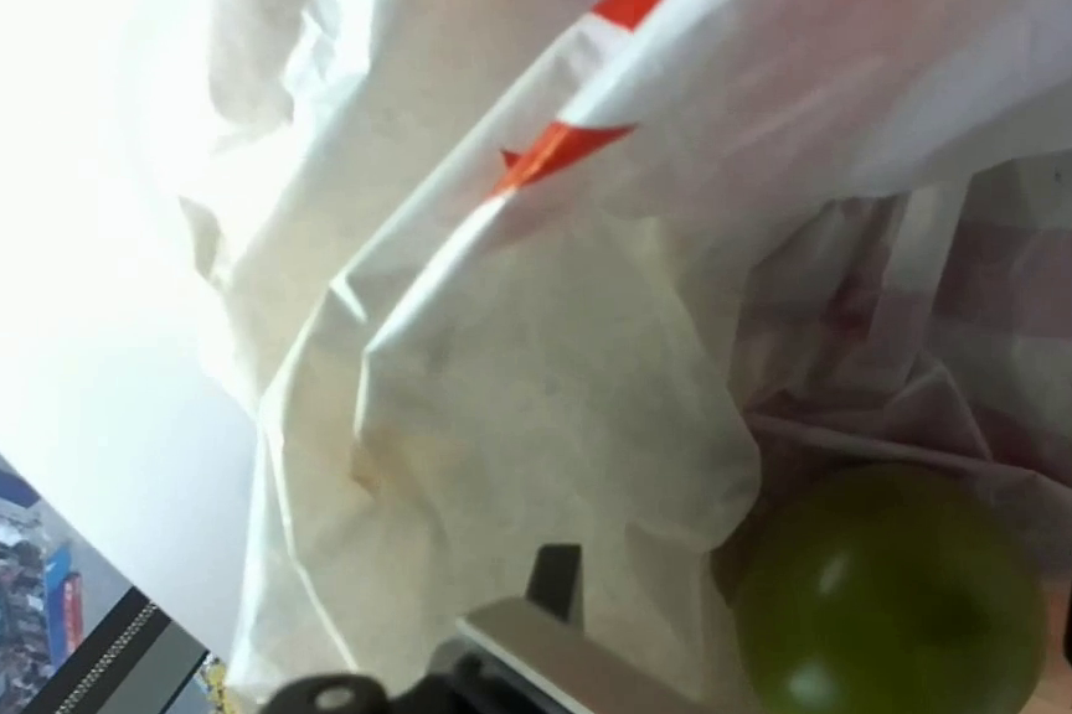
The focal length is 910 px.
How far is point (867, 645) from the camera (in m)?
0.17
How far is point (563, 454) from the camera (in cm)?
16.5
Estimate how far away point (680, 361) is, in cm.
16.8
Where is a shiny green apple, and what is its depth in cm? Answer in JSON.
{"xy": [887, 605], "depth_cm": 17.4}
